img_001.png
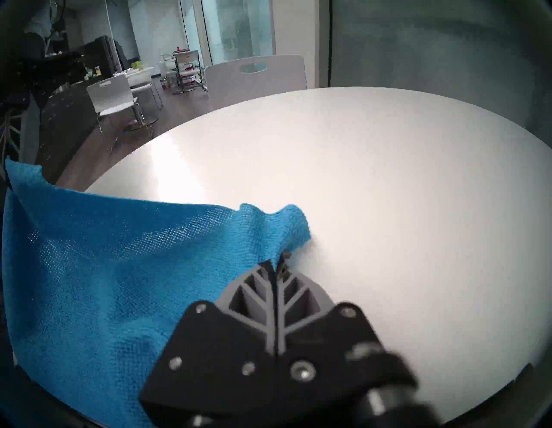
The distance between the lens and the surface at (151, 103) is three hundred fifty-eight centimetres.
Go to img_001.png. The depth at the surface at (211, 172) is twenty-four centimetres.
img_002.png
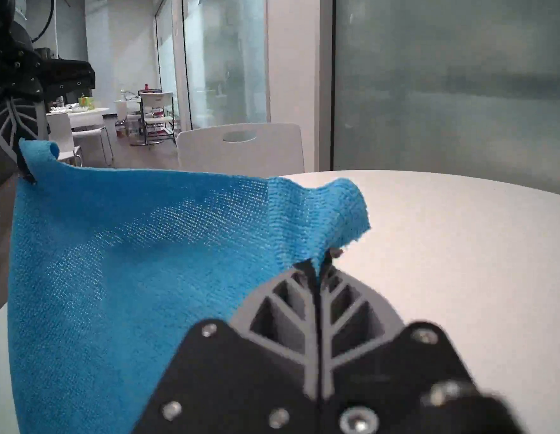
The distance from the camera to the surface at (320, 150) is one hundred twenty-eight centimetres.
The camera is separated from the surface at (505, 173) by sixty-eight centimetres.
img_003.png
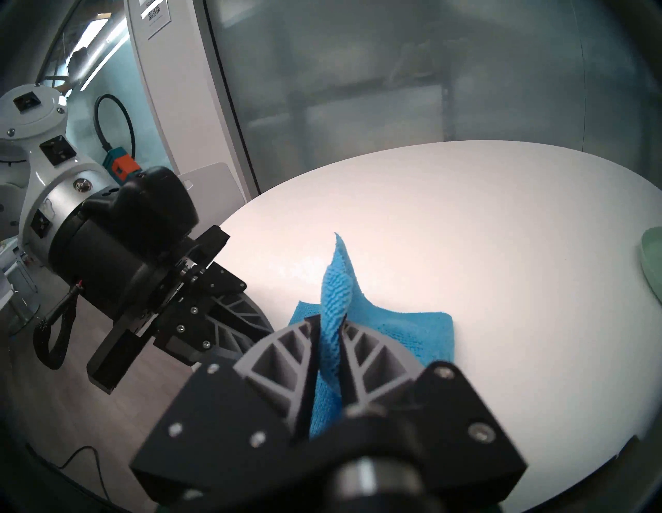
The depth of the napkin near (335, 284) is twelve centimetres.
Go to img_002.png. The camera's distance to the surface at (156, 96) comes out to four hundred forty-seven centimetres.
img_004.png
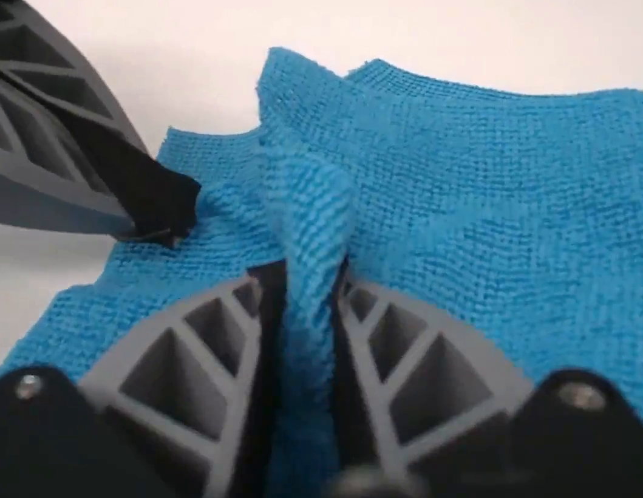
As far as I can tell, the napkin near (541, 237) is thirteen centimetres from the camera.
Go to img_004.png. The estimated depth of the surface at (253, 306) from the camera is ten centimetres.
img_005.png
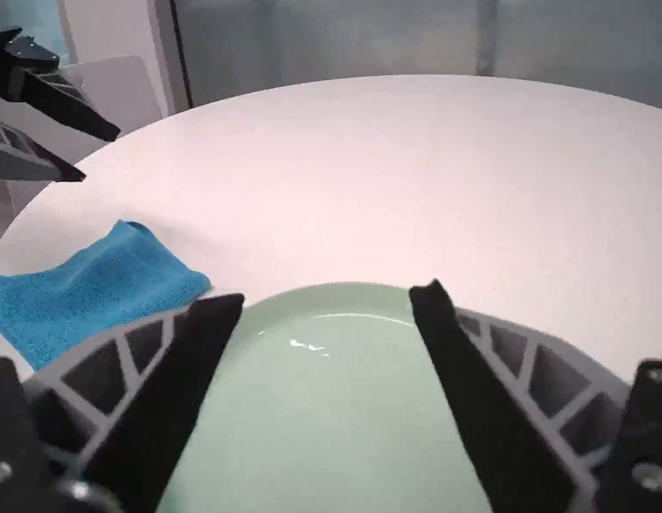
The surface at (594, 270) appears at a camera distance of thirty centimetres.
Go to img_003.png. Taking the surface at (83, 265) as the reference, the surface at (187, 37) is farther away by seventy-eight centimetres.
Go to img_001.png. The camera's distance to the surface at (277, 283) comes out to ten centimetres.
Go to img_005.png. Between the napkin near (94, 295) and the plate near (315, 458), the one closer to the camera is the plate.
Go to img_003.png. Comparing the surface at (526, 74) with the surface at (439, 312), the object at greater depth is the surface at (526, 74).
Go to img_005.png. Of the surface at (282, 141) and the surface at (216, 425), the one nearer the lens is the surface at (216, 425).
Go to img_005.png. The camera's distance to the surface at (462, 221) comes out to thirty-seven centimetres.
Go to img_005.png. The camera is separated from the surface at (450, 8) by eighty-three centimetres.
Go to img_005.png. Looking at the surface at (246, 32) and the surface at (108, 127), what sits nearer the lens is the surface at (108, 127).
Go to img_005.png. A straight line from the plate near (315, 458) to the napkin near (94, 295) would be nineteen centimetres long.
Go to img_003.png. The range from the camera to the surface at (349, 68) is eighty-four centimetres.
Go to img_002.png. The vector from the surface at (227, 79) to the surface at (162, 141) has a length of three hundred five centimetres.
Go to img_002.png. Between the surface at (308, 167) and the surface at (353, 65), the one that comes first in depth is the surface at (353, 65).
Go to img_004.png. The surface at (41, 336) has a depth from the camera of thirteen centimetres.
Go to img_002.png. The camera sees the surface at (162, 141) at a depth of five hundred six centimetres.
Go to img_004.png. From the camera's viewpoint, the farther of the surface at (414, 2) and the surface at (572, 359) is the surface at (414, 2).
